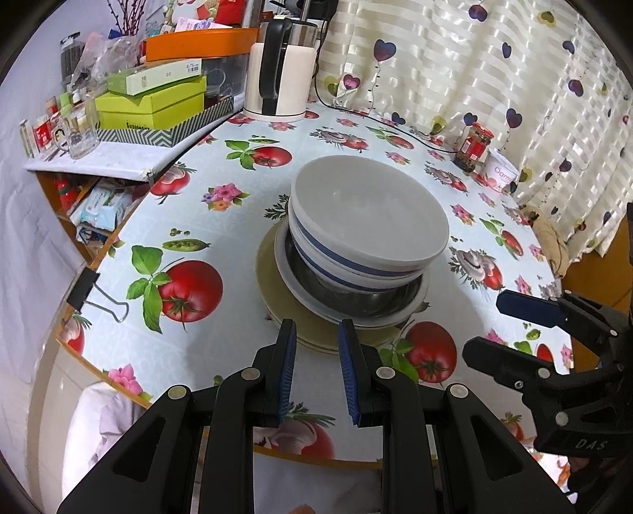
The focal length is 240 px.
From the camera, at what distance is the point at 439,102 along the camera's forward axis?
50.9 cm

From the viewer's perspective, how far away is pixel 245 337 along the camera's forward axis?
0.193m

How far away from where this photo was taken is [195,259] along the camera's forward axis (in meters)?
0.227

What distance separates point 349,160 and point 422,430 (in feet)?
0.596

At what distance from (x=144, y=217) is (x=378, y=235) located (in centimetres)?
27.1

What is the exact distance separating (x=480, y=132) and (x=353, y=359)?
2.069ft

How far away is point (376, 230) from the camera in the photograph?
0.141m

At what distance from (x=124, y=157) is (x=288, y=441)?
1.622 feet

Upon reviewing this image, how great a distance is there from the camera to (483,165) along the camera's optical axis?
52.2cm

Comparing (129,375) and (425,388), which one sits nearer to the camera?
(425,388)

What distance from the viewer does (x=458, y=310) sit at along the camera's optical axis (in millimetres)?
249

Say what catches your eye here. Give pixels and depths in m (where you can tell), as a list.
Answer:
- curtain (495, 79)
- desk (222, 222): 0.260 m
- white wide-rimmed dish (348, 312): 0.164 m
- black binder clip (93, 295)

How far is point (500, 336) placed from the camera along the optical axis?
0.238m

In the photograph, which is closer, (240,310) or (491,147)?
(240,310)

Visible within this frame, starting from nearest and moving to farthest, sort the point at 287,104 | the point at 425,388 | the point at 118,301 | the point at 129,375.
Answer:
the point at 425,388 < the point at 129,375 < the point at 118,301 < the point at 287,104

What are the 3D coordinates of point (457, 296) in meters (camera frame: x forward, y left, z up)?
(0.262, -0.177, -0.038)

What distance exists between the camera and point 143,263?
0.691ft

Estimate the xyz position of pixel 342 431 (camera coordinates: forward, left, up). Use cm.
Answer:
(15.9, -2.2, -13.1)
